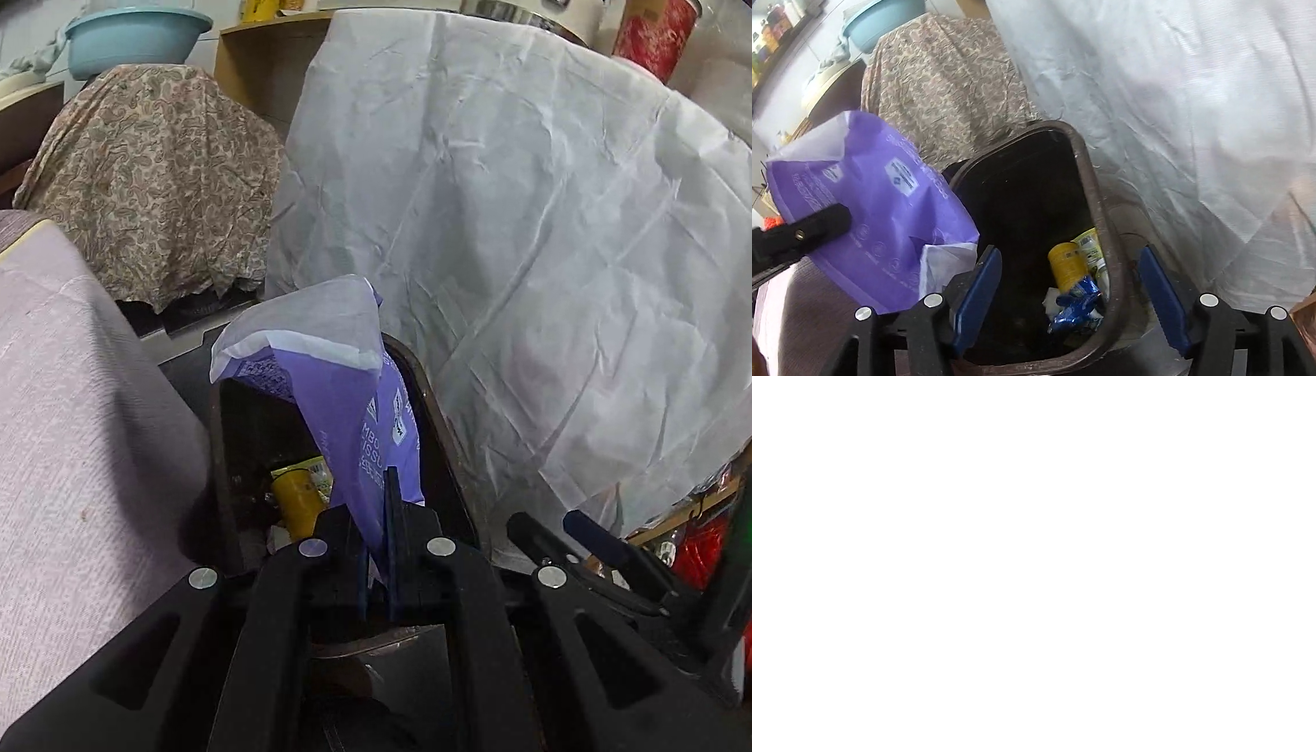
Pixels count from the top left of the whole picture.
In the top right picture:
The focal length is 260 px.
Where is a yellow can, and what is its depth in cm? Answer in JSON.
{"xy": [1065, 264], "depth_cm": 48.4}
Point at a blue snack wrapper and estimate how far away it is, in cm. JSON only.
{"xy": [1074, 306], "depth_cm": 44.2}
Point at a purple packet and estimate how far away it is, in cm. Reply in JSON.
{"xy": [880, 214], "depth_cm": 12.8}
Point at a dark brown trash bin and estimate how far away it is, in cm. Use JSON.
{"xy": [1100, 214], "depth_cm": 23.2}
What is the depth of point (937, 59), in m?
0.651
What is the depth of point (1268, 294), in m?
0.214
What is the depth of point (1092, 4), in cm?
20.3
